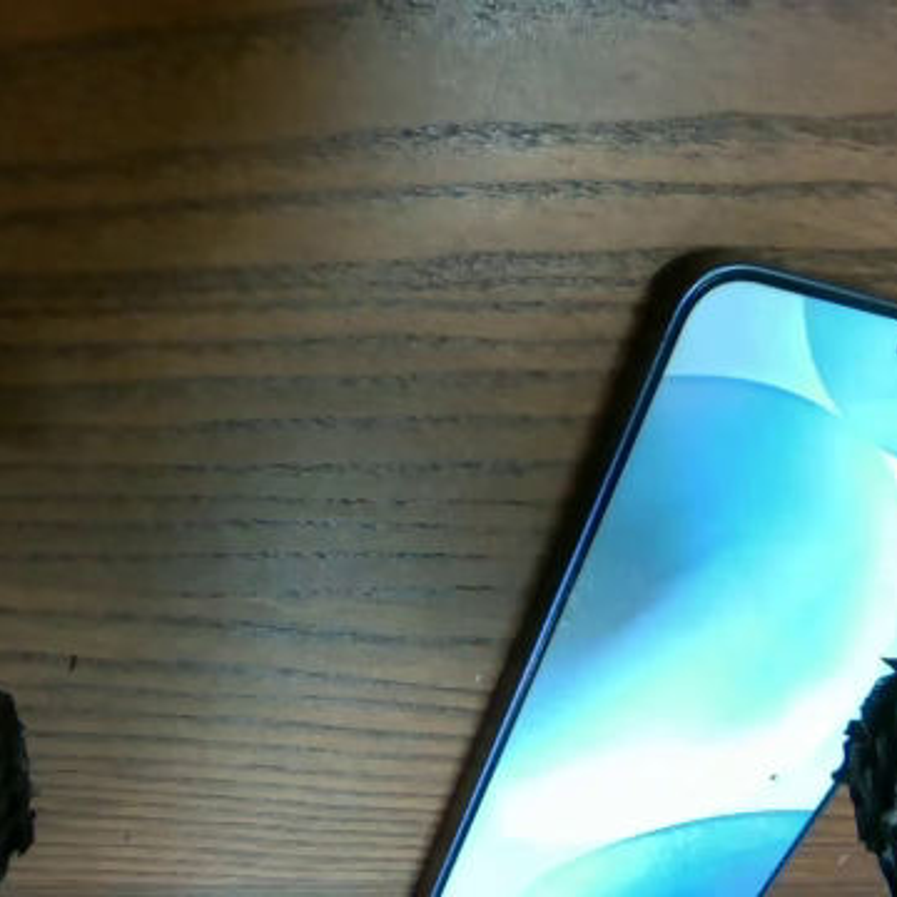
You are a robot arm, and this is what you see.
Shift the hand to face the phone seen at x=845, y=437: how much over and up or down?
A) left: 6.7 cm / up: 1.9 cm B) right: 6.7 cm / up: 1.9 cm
B) right: 6.7 cm / up: 1.9 cm
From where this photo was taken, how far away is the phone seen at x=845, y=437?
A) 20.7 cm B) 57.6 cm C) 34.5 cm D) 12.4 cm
D) 12.4 cm
